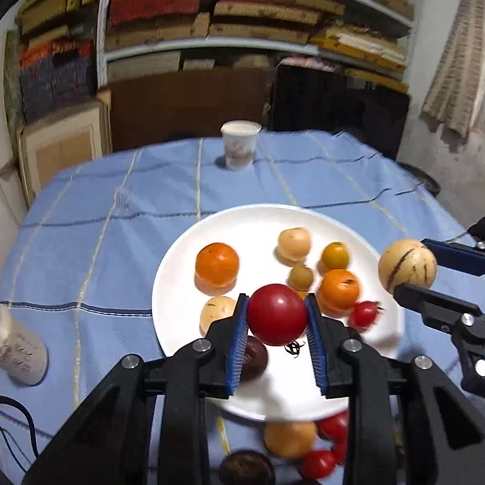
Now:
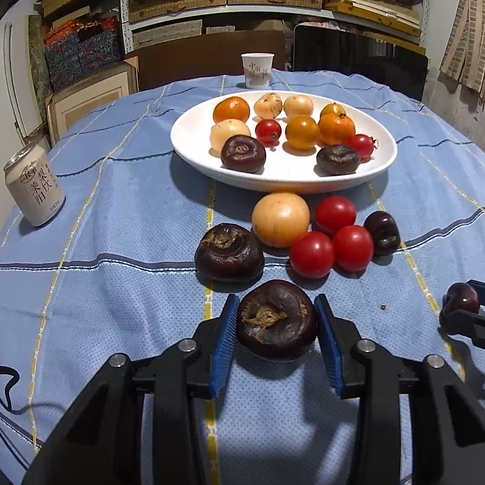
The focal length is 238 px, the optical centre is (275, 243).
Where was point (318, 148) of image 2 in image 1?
hidden
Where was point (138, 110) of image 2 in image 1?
[105, 195]
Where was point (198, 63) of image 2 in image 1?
[173, 103]
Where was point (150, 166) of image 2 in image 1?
[134, 332]
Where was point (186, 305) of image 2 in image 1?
out of view
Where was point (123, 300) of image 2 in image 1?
out of view
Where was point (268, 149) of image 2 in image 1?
hidden
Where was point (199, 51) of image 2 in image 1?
[175, 89]
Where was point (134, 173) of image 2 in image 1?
[118, 342]
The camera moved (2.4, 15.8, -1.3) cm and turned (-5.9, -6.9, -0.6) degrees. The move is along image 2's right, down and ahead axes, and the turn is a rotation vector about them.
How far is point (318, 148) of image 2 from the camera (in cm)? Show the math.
In image 1: hidden, so can't triangulate
Depth ~ 25.5 cm
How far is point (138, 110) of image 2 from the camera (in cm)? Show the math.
In image 1: (105, 195)
Lens distortion: too large to triangulate
Depth ~ 38.3 cm
